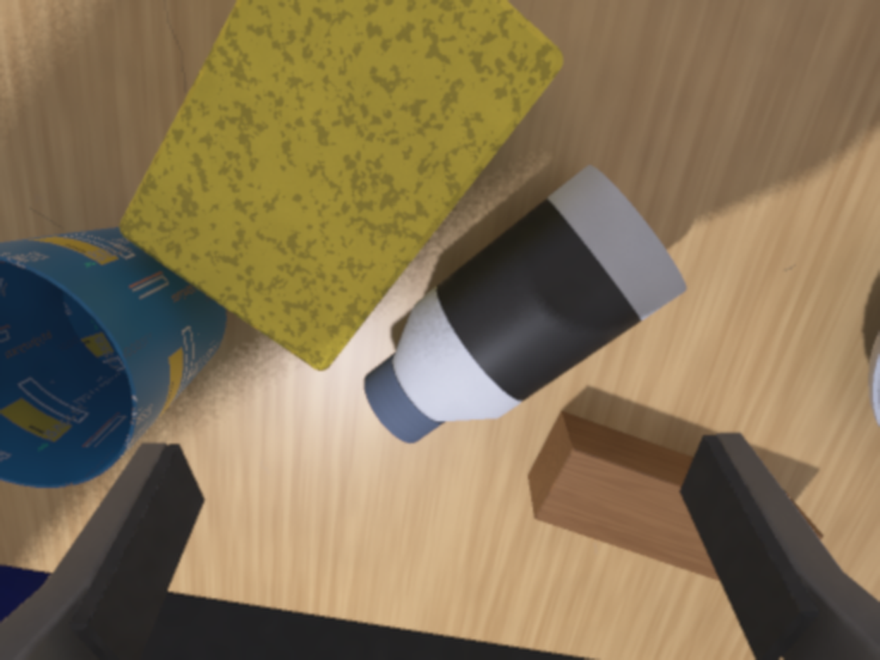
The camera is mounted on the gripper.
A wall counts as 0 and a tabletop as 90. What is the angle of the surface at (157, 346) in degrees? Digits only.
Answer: 4
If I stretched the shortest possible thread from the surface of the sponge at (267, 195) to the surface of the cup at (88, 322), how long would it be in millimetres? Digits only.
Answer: 7
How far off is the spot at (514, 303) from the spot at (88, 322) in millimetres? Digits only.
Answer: 166
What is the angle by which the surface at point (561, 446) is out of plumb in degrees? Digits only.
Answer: 0
